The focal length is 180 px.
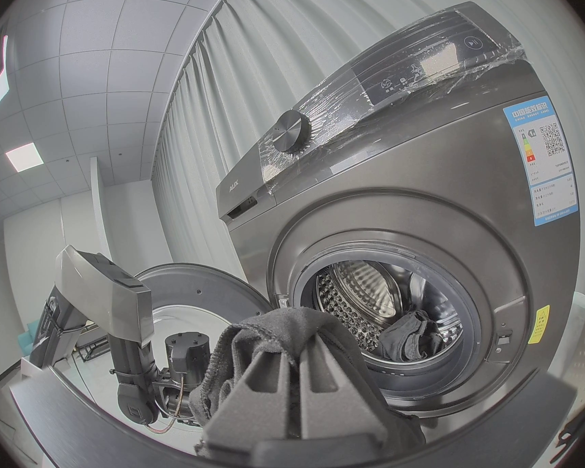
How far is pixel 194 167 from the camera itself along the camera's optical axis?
162.1 centimetres

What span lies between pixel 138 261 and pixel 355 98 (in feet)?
13.793

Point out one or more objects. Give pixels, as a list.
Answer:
- cloth (256, 337)

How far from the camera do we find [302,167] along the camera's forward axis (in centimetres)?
22.9

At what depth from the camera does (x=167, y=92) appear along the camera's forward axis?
168.2 centimetres

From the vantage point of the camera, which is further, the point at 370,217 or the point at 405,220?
the point at 370,217

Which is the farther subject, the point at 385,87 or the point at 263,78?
the point at 263,78

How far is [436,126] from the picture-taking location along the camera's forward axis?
118 mm

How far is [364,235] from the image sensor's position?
8.45 inches

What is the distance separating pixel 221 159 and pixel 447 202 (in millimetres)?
1400

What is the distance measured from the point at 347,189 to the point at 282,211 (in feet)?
0.378

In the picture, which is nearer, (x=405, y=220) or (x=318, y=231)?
(x=405, y=220)

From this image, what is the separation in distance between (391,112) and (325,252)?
0.634 ft

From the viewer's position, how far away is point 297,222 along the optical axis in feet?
0.924

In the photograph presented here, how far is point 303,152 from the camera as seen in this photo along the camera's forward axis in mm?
216

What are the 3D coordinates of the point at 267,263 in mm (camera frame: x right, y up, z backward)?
(-52, -62, -362)

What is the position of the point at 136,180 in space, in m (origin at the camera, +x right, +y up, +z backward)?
(-3.755, 1.273, -3.288)

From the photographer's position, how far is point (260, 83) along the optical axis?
82.7 centimetres
